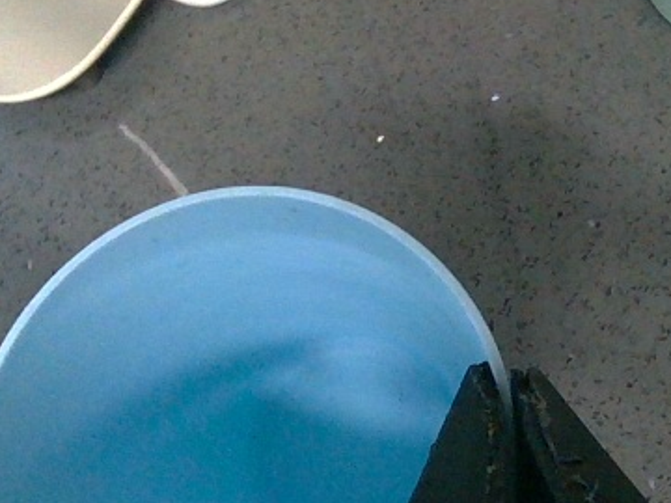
Depth check: which is nearer the camera, the spot at pixel <110, 142> or the held cup located at <192, 435>?
Answer: The held cup located at <192, 435>
Need to know if the spot at pixel <368, 353> is further from the camera than the spot at pixel <394, 194>.
Answer: Nope
Work out how far the spot at pixel <13, 97> is from the camera's viewpoint. Roughly is fine.
Answer: Approximately 13 inches
At what distance from the camera does the spot at pixel <438, 60> appear? Roughly is fine.
Answer: Approximately 12 inches
Could you estimate how far the spot at pixel <99, 360> is from the camera? Roughly is fine.
Answer: Approximately 5 inches
How far into the scene is the spot at pixel <373, 67>, counting from the camera? Roughly is fine.
Answer: Approximately 12 inches
